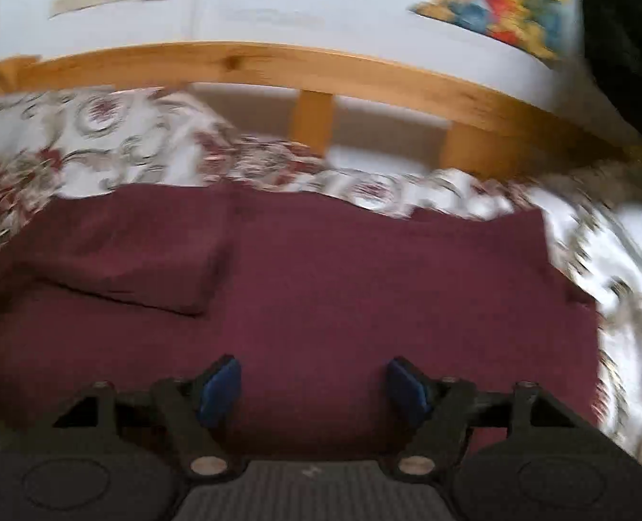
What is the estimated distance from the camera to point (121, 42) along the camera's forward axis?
16.21 inches

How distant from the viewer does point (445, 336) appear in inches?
7.55

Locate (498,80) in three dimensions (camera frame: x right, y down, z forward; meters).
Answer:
(0.255, -0.262, 0.417)

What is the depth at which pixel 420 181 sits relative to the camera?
1.267ft

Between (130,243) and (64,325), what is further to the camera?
(130,243)

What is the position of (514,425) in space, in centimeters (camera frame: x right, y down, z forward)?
(4.2, 3.5, 6.2)

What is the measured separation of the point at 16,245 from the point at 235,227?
7.18 inches

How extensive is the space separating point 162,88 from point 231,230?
0.269 metres

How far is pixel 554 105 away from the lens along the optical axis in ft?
1.372

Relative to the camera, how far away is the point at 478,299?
0.211 metres

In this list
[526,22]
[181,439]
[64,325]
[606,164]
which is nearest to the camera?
[181,439]

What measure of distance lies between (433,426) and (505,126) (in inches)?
17.03

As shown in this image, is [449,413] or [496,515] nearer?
[496,515]

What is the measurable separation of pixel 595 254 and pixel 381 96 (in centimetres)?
29.0

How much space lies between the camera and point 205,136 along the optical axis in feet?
1.230

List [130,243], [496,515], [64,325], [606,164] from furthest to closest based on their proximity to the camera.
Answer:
[606,164] → [130,243] → [64,325] → [496,515]

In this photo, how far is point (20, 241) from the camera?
0.665ft

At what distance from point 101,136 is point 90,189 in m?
0.071

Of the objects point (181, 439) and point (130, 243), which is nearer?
point (181, 439)

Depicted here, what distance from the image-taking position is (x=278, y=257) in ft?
0.775

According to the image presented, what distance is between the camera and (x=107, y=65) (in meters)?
0.370

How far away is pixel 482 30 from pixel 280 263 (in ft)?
1.461

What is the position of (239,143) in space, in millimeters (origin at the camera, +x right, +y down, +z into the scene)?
(-97, -142, 404)
